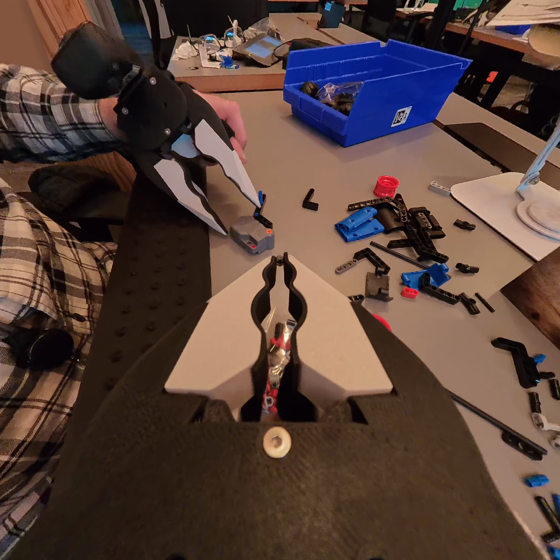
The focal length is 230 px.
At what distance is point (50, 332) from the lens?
188 millimetres

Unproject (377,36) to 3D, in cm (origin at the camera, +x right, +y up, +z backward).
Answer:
(85.2, 212.5, -204.6)

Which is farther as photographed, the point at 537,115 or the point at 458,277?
the point at 537,115

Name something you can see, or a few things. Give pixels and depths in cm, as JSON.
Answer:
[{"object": "block", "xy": [253, 236], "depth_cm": 26.9}, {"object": "blue bin", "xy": [379, 100], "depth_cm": 39.9}]

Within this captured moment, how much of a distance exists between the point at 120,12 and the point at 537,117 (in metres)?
6.648

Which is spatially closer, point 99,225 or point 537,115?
point 99,225

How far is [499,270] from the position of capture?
27.5 cm

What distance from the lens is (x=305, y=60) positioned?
0.482m

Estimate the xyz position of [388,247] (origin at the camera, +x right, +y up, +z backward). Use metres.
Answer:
(0.135, 0.041, -0.293)

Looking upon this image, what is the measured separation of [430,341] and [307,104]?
47.3 centimetres

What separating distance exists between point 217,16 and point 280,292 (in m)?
1.146

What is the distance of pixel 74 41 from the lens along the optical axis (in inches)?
5.86

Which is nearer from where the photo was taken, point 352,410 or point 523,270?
point 352,410

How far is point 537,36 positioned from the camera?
26.4cm

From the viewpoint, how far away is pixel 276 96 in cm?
60.2

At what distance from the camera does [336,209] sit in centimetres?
33.7

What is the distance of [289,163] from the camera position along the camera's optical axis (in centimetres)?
40.9

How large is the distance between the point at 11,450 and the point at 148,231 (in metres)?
0.213
